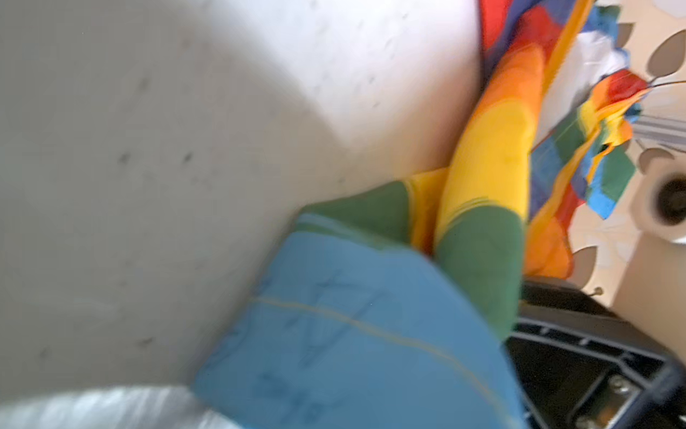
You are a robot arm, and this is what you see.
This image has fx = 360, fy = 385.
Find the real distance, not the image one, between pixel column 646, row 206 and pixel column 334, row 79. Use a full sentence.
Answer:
From pixel column 646, row 206 to pixel column 334, row 79 it is 19.0 cm.
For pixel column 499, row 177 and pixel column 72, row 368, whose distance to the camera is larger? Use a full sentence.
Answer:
Of the two, pixel column 499, row 177 and pixel column 72, row 368, the farther is pixel column 499, row 177.
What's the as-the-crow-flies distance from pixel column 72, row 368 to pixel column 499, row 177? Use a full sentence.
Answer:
Going straight from pixel column 72, row 368 to pixel column 499, row 177 covers 11.9 cm.
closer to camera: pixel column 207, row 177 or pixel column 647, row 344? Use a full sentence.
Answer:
Comparing pixel column 207, row 177 with pixel column 647, row 344, the nearer to the camera is pixel column 207, row 177.
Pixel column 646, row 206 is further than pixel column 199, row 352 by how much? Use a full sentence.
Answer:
The depth of pixel column 646, row 206 exceeds that of pixel column 199, row 352 by 9.1 cm.
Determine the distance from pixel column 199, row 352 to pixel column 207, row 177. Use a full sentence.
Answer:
A string stretched from pixel column 199, row 352 to pixel column 207, row 177 would measure 4.1 cm.
